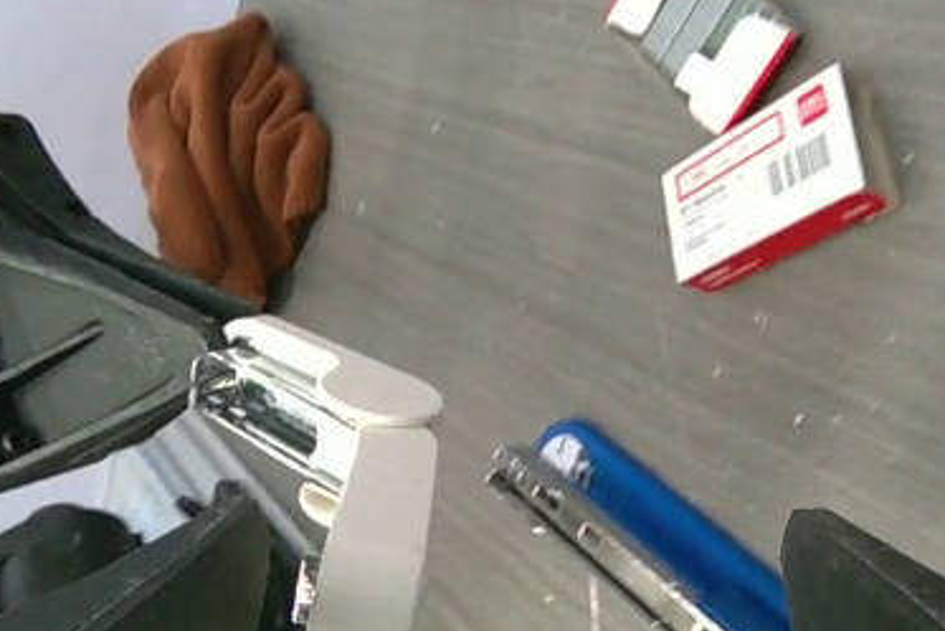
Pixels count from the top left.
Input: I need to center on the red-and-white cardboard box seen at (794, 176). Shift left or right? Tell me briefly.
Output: Hmm, right.
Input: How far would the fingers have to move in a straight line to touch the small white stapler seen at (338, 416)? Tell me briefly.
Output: Around 6.5 cm, I'd say.
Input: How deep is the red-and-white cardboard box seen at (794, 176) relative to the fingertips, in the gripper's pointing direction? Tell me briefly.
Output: Approximately 14.4 cm.
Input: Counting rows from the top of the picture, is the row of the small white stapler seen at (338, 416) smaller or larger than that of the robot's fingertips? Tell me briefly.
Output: The row number is smaller for the small white stapler seen at (338, 416).
